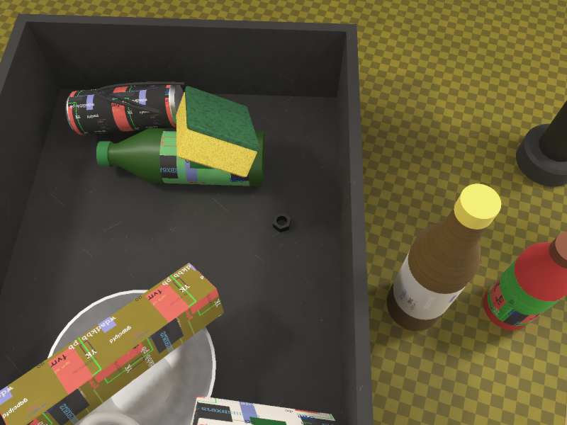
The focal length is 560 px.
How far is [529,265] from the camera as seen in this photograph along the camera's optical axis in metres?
0.513

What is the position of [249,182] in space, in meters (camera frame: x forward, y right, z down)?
(0.649, -0.040, -0.035)

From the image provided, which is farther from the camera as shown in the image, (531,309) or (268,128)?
(268,128)

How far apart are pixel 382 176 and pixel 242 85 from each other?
0.220 m

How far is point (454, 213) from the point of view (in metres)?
0.428

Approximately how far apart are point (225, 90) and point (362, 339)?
0.411 meters

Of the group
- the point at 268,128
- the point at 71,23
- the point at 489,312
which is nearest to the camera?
the point at 489,312

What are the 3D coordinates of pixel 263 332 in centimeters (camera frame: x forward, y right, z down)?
(59.5, -2.2, 12.9)

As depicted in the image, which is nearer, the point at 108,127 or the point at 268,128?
the point at 108,127

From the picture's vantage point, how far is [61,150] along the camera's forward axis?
706mm

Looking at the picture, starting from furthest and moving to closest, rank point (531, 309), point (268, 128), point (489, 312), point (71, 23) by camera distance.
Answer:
point (268, 128), point (71, 23), point (489, 312), point (531, 309)

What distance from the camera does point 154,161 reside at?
2.077 feet

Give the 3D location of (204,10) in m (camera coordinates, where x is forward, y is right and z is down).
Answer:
(0.833, -0.118, -0.303)

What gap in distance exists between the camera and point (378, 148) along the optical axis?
715mm

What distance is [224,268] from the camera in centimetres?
63.0

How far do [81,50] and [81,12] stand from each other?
6.95 inches

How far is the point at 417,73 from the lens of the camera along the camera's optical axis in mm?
777

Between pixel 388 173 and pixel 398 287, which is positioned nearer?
pixel 398 287

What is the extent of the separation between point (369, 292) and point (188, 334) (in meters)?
0.213

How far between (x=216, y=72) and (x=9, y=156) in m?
0.267

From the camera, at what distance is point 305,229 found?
2.149 feet

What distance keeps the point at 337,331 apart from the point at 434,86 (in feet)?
1.242

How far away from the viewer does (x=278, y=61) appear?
0.695m
